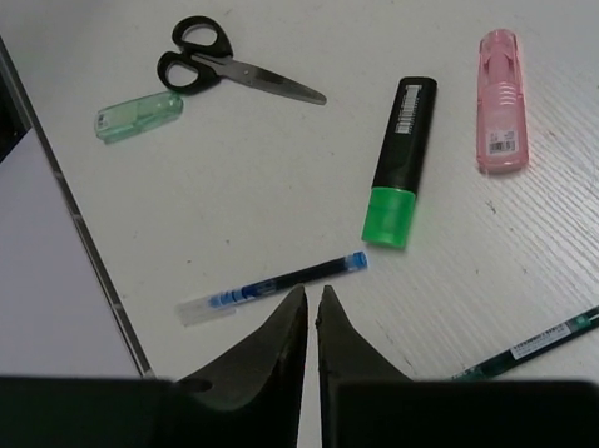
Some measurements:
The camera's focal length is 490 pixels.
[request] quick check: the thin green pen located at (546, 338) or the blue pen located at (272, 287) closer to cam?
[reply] The thin green pen, it seems.
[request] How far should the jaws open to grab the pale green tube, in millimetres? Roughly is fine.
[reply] That'd be about 28mm.
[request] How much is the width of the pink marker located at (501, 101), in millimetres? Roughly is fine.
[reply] Close to 26mm.
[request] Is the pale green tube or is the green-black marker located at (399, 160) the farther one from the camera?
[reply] The pale green tube is further.
